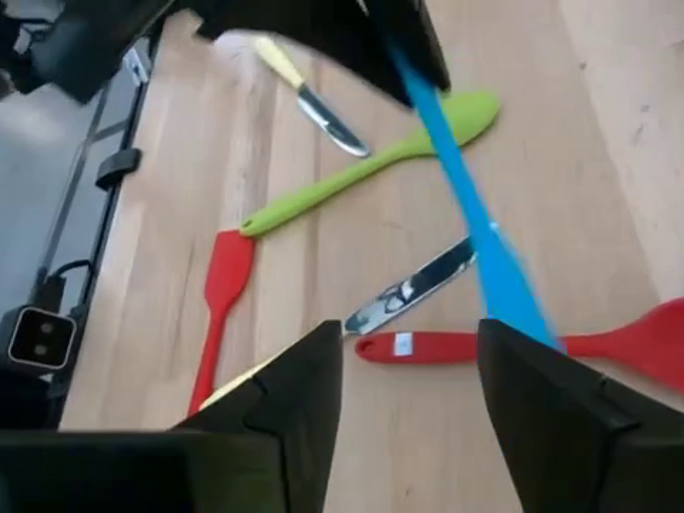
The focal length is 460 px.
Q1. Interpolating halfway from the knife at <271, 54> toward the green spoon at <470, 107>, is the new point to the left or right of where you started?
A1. right

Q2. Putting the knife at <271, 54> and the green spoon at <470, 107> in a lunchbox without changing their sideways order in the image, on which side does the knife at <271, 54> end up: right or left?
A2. left

